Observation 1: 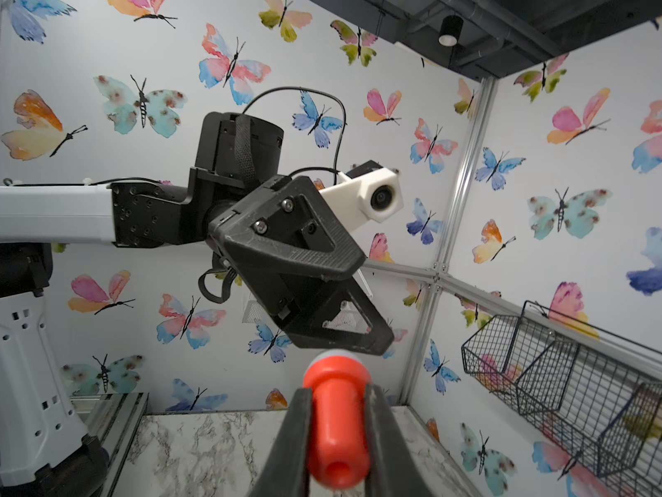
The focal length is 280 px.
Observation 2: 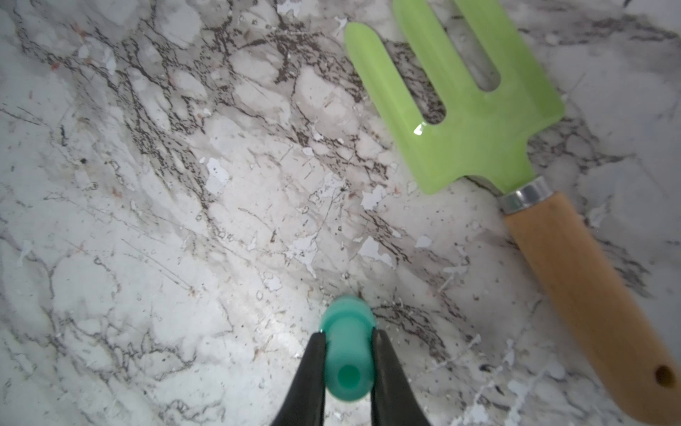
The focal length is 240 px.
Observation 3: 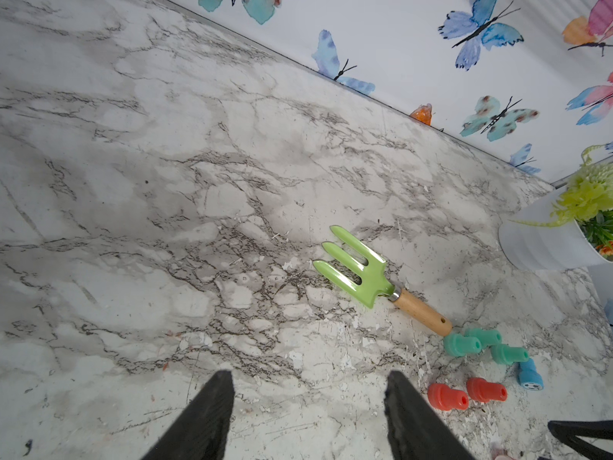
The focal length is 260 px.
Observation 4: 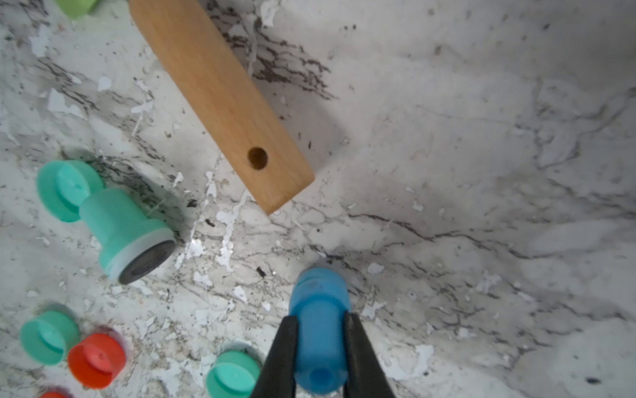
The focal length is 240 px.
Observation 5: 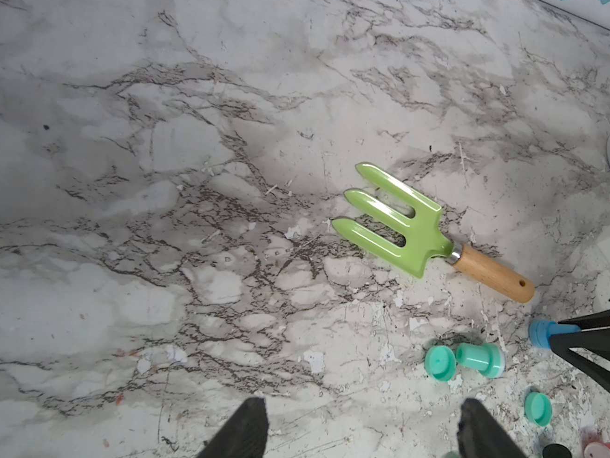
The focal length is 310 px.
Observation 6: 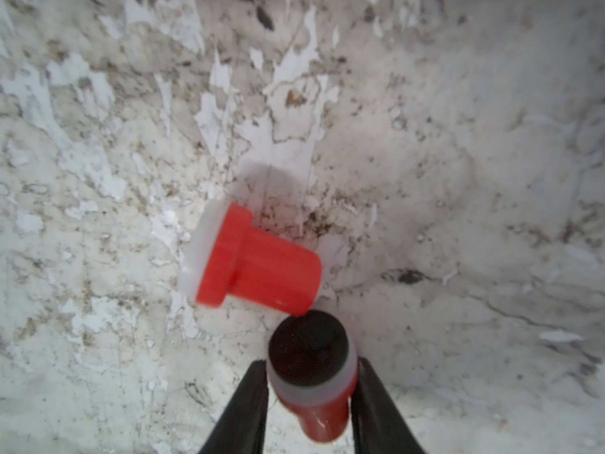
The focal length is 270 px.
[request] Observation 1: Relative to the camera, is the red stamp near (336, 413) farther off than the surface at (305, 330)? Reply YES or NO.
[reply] NO
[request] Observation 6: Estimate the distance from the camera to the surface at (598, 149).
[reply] 7.0cm
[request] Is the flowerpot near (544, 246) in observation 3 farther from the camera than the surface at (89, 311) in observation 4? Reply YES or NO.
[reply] YES
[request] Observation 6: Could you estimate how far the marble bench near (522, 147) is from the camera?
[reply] 7.1cm
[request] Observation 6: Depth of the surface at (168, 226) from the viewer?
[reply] 8.9cm
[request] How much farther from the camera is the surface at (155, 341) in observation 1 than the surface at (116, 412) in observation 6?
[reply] 52.9cm
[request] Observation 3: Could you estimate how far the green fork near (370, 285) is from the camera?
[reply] 31.7cm
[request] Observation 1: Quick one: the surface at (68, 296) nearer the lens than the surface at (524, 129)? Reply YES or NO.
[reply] YES
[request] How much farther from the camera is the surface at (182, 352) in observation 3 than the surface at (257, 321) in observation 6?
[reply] 12.3cm
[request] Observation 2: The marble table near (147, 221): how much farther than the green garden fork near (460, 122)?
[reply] 2.0cm
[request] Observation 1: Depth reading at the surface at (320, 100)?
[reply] 67.8cm
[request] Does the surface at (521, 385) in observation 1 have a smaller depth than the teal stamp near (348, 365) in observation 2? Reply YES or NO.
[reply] NO
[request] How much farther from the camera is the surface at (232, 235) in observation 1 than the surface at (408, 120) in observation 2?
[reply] 2.5cm
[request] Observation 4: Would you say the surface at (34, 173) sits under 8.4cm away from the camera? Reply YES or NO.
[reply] NO
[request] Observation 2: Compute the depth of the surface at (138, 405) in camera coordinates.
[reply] 12.7cm
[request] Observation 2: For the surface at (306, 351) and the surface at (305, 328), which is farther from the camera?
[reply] The surface at (305, 328)
